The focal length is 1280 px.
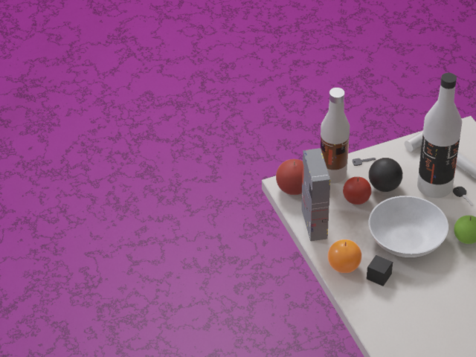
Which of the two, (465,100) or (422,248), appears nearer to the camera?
(422,248)

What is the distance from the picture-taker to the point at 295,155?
3678 millimetres

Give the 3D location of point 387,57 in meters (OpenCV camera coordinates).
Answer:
(0.468, -0.378, 3.986)

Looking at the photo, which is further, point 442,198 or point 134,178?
point 134,178

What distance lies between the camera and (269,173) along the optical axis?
362.7 centimetres

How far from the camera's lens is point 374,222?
8.584ft

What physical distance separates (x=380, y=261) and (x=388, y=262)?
1.6 centimetres

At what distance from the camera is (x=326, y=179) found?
98.45 inches

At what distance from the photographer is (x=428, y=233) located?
2.621 m

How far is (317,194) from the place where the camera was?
2.524m

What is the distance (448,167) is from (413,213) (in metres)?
0.119

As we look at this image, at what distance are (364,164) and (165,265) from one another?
2.660 feet

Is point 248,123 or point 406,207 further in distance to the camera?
point 248,123

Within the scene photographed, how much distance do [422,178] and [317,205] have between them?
274 millimetres

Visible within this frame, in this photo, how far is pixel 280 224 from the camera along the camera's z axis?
11.432 feet

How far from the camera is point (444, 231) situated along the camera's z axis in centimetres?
258.5

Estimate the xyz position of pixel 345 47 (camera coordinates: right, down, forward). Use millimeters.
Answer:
(339, -414, 4026)
